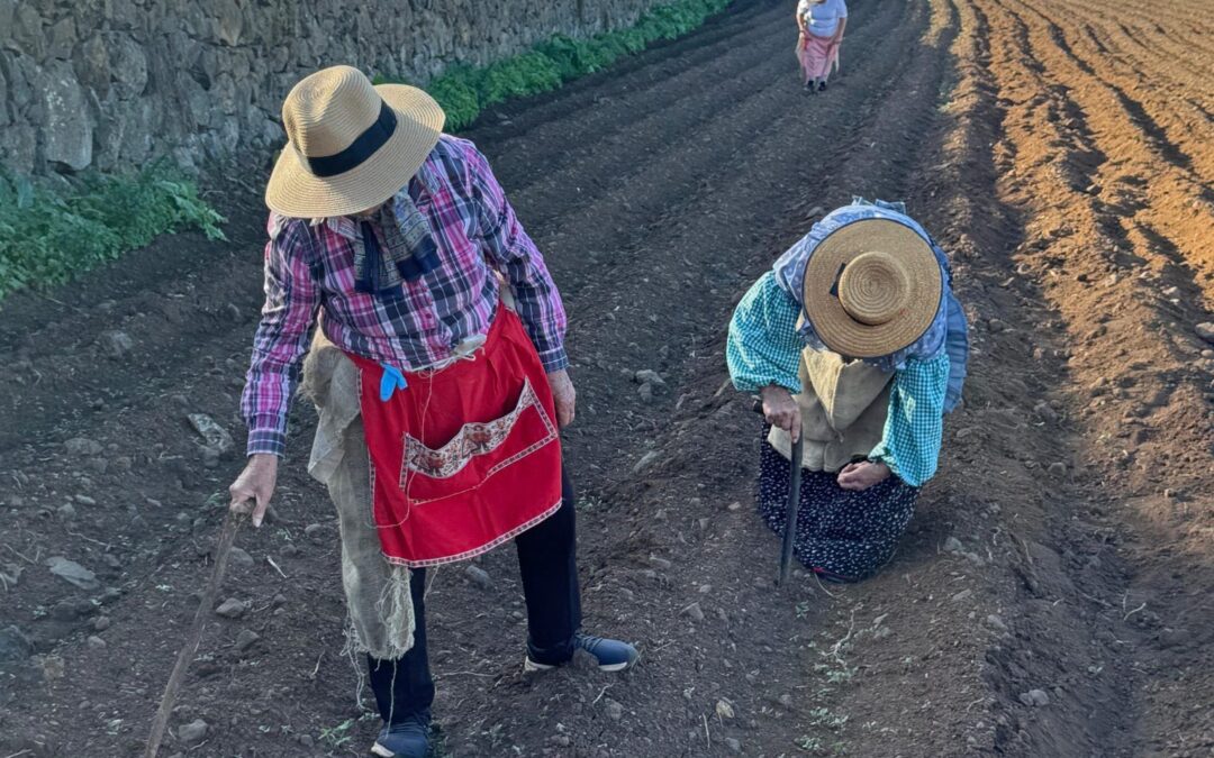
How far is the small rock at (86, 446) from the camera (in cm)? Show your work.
Edge pixels: (63, 445), (103, 447)
Physical span ≈ 16.5 cm
Span in the image = √((103 - 63)² + (447 - 445)²) = 40 px
Focal length ≈ 1170 px
Depth = focal length × physical span / span in the image = 1170 × 16.5 / 40 = 482.6 cm
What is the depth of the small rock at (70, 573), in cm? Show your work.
Edge pixels: (48, 560), (98, 585)
Physical span ≈ 20.3 cm
Span in the image = √((98 - 48)² + (585 - 560)²) = 56 px
Depth = focal length × physical span / span in the image = 1170 × 20.3 / 56 = 424.1 cm
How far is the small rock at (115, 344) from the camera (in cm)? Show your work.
Edge pixels: (100, 344), (135, 344)
Physical span ≈ 17.3 cm
Span in the image = 135 - 100 = 35 px
Depth = focal length × physical span / span in the image = 1170 × 17.3 / 35 = 578.3 cm
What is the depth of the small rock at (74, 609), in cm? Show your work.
Edge pixels: (51, 614), (96, 604)
Physical span ≈ 15.8 cm
Span in the image = √((96 - 51)² + (614 - 604)²) = 46 px
Depth = focal length × physical span / span in the image = 1170 × 15.8 / 46 = 401.9 cm
